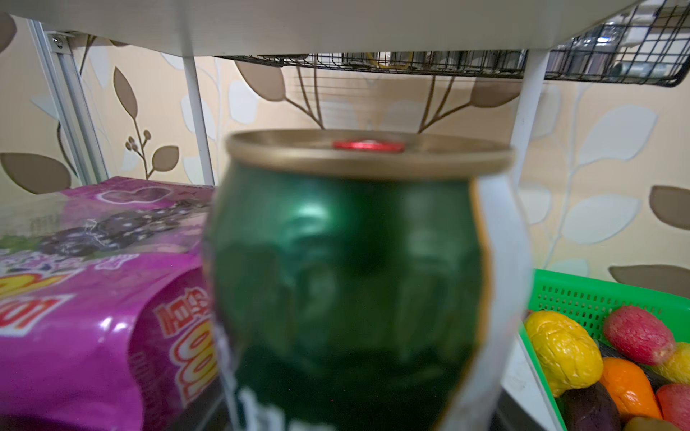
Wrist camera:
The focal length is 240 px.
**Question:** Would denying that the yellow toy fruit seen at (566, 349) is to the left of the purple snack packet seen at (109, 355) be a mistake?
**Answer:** no

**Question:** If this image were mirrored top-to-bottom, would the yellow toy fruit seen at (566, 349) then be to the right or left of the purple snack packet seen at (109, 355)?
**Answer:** right

